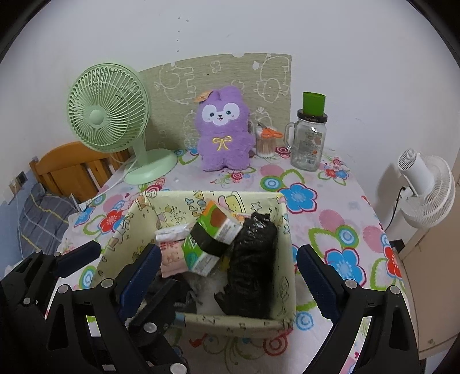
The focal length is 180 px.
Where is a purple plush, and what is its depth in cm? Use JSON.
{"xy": [222, 129], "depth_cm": 38.7}
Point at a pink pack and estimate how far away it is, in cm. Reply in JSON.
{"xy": [172, 255], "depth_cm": 21.1}
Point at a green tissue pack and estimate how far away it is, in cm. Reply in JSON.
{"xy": [211, 238], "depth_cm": 17.3}
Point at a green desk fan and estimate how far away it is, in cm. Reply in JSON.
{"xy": [109, 114], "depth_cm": 26.5}
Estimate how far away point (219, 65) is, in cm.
37.7
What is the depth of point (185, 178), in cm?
42.3
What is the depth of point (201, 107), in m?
0.403
